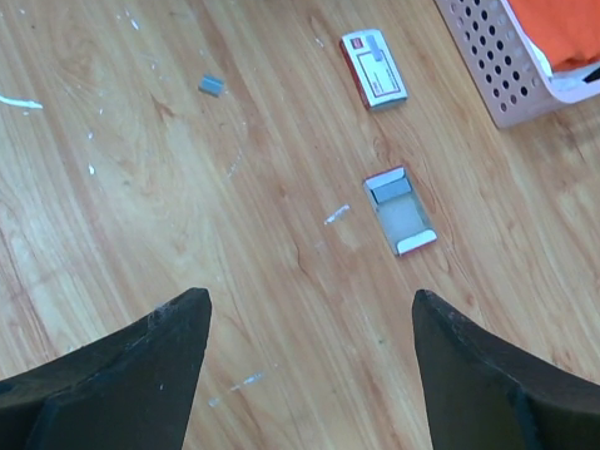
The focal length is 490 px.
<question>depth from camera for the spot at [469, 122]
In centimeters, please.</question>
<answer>44.9 cm.</answer>
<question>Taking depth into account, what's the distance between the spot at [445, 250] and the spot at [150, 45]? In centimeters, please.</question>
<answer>29.4 cm.</answer>
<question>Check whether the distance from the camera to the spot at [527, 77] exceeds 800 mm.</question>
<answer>No.</answer>
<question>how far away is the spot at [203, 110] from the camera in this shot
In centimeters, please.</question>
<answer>39.5 cm.</answer>
